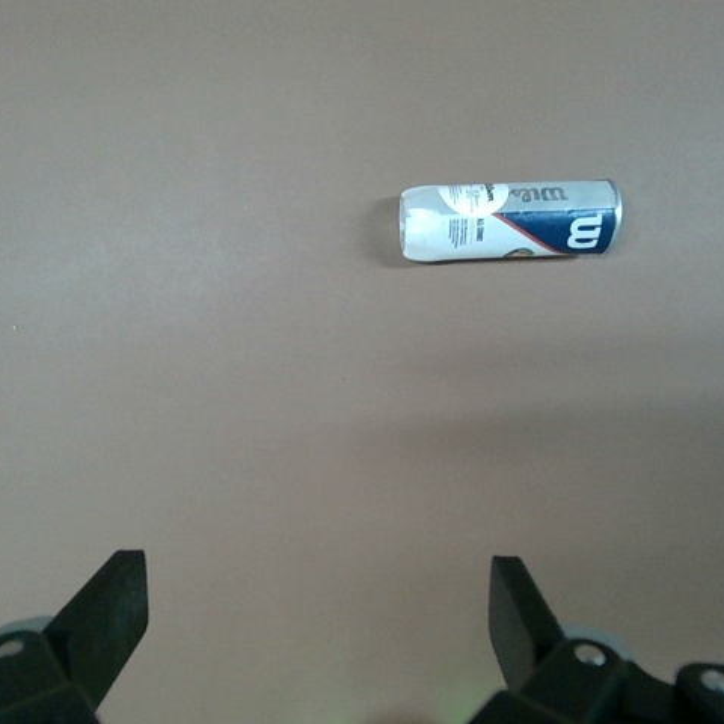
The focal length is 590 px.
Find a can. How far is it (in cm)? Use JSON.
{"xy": [551, 217], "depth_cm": 56.8}
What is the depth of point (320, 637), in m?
0.69
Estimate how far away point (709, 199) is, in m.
0.64
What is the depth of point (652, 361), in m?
0.66
